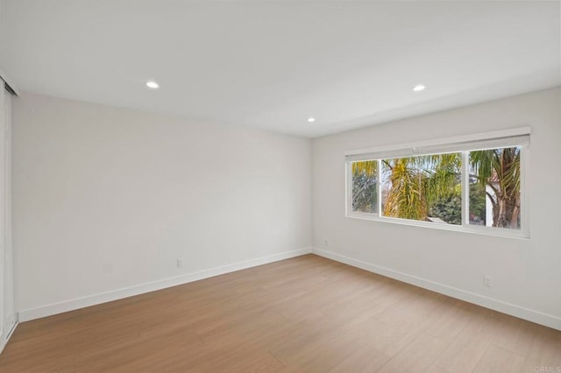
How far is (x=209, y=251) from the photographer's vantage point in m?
3.72

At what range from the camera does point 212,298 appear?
301 cm

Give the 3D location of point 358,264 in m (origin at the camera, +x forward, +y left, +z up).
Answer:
(4.12, -1.36, -1.38)

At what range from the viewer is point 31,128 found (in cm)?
254

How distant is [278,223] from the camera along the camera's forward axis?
454 cm

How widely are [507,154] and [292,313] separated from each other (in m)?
3.12

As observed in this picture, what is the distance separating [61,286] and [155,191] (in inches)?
56.8

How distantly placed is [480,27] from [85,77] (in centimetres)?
319

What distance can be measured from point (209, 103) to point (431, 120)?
3.00m

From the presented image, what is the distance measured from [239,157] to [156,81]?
1892 millimetres

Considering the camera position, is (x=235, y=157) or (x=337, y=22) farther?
(x=235, y=157)

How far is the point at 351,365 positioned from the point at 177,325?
1710mm

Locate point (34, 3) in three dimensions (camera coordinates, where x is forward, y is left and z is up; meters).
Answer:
(1.32, 1.38, 1.03)

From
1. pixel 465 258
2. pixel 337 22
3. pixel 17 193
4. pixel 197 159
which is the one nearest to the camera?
pixel 337 22

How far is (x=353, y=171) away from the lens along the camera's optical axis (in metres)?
4.44

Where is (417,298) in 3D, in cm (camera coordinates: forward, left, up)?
(299, -175, -143)

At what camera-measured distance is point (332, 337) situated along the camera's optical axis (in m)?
2.22

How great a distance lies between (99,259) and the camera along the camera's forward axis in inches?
113

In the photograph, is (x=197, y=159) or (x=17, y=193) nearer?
(x=17, y=193)

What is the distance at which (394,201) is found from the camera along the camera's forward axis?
3.87 m

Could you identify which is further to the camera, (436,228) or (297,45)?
(436,228)

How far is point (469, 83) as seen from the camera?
7.57ft

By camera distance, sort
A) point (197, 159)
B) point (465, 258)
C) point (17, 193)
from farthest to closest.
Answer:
point (197, 159) → point (465, 258) → point (17, 193)
